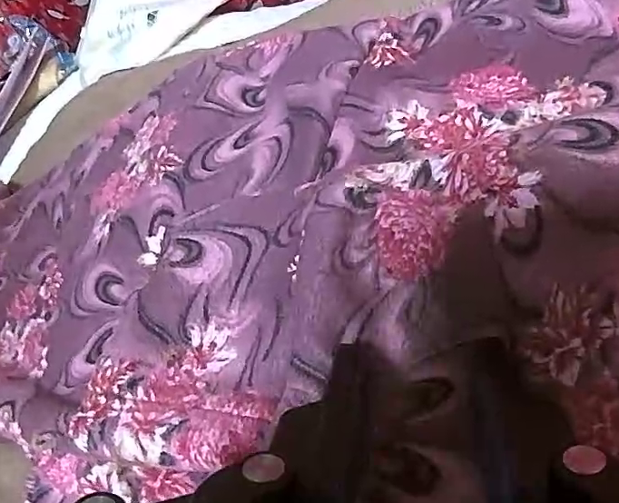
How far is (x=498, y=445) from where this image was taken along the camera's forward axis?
8.1 centimetres

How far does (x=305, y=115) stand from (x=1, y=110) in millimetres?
465

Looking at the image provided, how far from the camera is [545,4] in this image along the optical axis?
15.1cm

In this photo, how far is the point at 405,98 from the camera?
0.531 feet

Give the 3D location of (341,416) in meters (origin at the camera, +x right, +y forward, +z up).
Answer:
(0.005, 0.094, -0.029)

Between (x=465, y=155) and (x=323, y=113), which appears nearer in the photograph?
(x=465, y=155)

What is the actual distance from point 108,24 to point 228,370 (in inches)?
19.15

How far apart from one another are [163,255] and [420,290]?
92mm

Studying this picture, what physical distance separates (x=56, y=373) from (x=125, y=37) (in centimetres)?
41.3

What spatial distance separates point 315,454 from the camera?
0.282ft

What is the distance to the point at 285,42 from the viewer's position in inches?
8.50

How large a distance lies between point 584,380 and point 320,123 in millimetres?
117

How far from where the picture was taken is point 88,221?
0.22 m

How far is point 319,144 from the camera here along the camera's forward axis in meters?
0.17

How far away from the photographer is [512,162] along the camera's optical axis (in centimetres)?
12.2

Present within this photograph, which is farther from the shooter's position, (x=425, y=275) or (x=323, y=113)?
(x=323, y=113)

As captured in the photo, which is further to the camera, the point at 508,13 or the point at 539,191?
the point at 508,13

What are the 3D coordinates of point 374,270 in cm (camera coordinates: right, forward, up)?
(1.5, 12.5, -0.4)

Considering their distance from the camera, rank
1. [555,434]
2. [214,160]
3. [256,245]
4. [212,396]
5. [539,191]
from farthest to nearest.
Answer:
[214,160]
[256,245]
[212,396]
[539,191]
[555,434]

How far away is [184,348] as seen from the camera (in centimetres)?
14.8

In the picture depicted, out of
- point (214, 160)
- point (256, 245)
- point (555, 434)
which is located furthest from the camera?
point (214, 160)

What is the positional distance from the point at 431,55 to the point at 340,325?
96 mm

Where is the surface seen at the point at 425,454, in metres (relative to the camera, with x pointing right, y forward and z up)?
(0.020, 0.097, -0.038)
